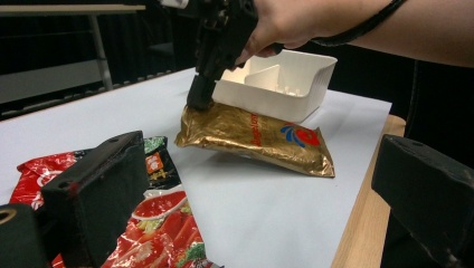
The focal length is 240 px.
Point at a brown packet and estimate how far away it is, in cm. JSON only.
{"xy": [223, 128], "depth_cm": 29.1}
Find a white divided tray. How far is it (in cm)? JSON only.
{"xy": [288, 70], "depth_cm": 50.1}
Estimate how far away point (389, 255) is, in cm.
21.4
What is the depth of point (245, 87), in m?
0.42
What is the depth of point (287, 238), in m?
0.22
